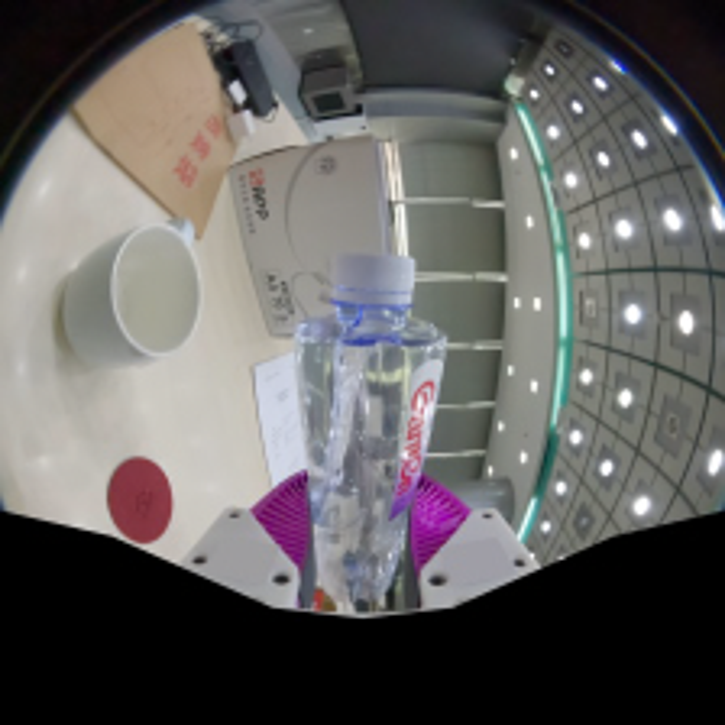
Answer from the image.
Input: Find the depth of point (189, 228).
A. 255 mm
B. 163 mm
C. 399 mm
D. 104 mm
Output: B.
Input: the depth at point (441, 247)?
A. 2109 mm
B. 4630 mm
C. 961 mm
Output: B.
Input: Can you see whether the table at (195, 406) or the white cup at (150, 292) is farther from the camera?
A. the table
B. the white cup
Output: A.
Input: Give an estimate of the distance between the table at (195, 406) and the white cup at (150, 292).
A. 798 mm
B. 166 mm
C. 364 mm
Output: B.
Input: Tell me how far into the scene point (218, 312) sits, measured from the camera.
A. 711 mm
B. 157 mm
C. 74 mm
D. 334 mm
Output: D.
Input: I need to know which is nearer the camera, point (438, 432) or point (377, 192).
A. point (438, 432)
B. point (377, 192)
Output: B.
